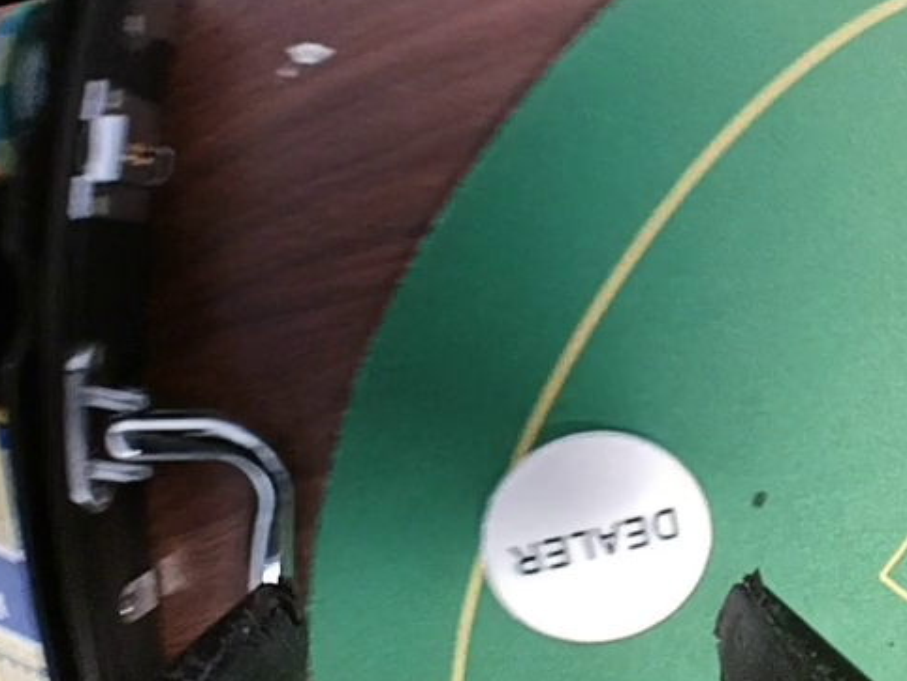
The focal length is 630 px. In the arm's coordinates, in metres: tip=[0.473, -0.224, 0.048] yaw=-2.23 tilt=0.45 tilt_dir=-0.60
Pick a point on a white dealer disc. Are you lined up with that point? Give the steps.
White dealer disc: pixel (597, 527)
Spot straight below the gripper: (517, 549)
Offset right in the picture ≈ 0.016 m
Offset up in the picture ≈ 0.005 m
Picture right, in the arm's axes = (cos(yaw), sin(yaw)) = (cos(-2.23), sin(-2.23)) = (-0.612, -0.790)
Picture up, in the arm's axes = (-sin(yaw), cos(yaw)) = (0.790, -0.612)
Move = offset right × picture right + offset up × picture up = 0.016 × (-0.612, -0.790) + 0.005 × (0.790, -0.612) = (-0.006, -0.016) m
Target = tip + move = (0.473, -0.224) + (-0.006, -0.016) = (0.467, -0.240) m
Distance to move = √((-0.006)² + (-0.016)²) = 0.017 m
Lined up (within 0.02 m)? 0.017 < 0.02, so yes
